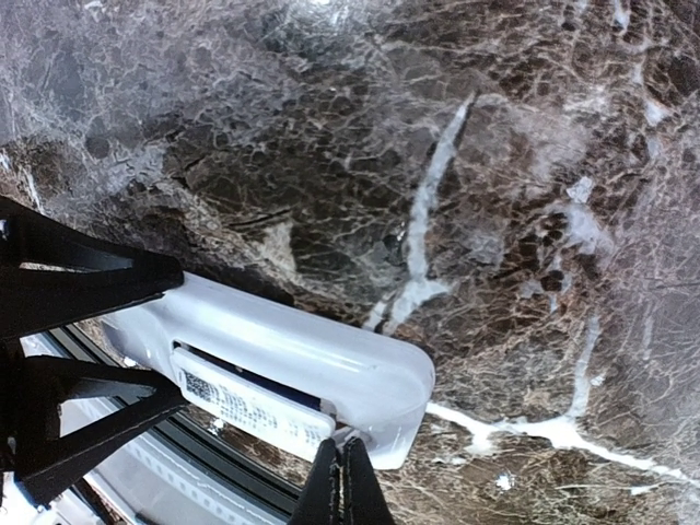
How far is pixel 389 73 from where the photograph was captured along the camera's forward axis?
0.073m

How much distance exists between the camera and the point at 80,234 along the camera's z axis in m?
0.103

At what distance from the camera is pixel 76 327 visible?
191mm

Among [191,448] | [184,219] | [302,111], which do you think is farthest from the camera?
[191,448]

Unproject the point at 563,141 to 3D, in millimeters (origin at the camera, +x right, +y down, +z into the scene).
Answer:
(47, -25, 66)

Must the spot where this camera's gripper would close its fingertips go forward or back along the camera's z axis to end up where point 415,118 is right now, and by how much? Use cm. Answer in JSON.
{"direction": "back", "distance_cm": 1.8}

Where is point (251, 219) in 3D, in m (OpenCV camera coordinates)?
(-0.025, -0.012, 0.103)

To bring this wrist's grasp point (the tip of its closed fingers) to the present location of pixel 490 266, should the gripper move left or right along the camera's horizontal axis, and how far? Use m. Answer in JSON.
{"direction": "right", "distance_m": 0.035}

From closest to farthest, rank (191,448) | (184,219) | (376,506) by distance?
(376,506) < (184,219) < (191,448)

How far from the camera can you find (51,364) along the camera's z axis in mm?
126

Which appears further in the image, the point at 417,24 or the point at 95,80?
the point at 95,80

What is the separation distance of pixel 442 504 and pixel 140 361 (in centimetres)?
13.7

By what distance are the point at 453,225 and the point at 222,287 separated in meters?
0.070

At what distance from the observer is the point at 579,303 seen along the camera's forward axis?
3.09 inches

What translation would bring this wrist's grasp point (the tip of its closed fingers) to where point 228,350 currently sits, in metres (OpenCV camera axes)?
(-0.032, -0.027, 0.009)

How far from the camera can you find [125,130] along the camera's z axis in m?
0.107

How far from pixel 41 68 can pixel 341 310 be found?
16.4 cm

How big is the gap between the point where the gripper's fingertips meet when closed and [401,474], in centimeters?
5.4

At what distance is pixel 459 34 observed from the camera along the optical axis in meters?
0.064

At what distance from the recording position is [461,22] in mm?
63

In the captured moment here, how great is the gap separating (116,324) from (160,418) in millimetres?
39

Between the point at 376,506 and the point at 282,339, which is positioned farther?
the point at 282,339

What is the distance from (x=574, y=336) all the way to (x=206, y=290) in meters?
0.105

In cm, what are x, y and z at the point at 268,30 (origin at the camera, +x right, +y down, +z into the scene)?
(-1.7, -5.6, 7.8)

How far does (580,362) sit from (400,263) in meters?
0.057

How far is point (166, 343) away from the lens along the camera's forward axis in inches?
4.41

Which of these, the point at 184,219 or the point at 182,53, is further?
the point at 184,219
